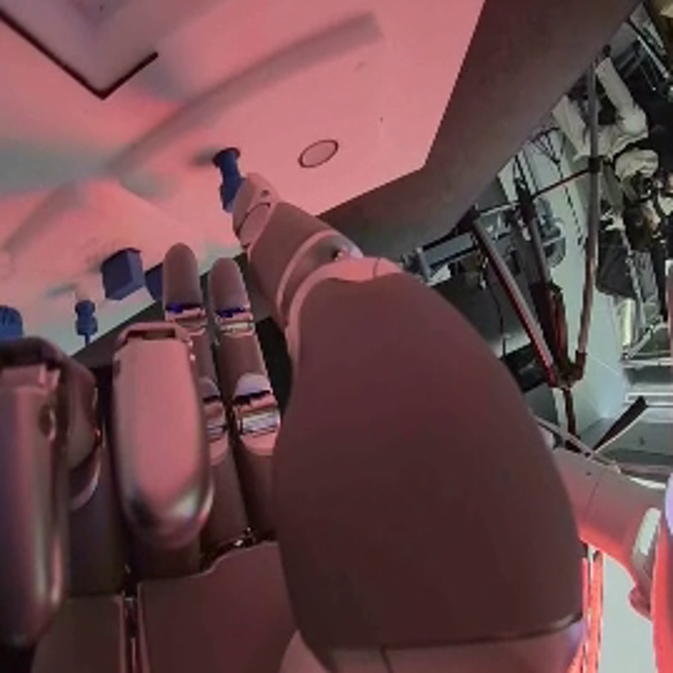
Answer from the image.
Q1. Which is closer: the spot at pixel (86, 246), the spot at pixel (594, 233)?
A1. the spot at pixel (86, 246)

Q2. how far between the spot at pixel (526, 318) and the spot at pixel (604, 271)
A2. 268.1 cm

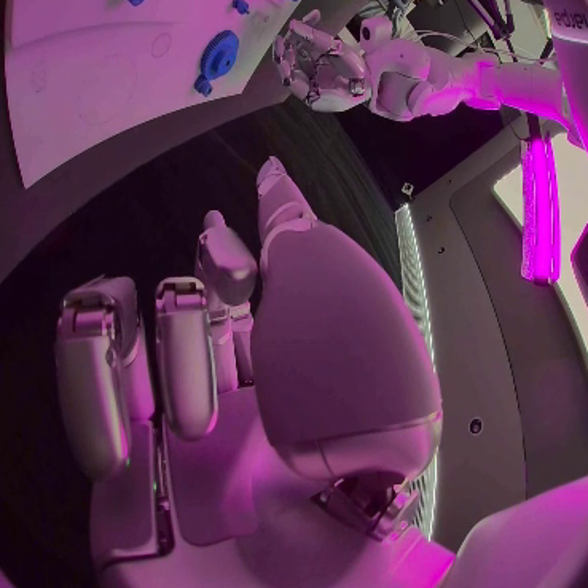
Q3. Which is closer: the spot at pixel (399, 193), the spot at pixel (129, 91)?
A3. the spot at pixel (129, 91)

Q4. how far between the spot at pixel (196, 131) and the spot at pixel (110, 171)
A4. 21.0 cm

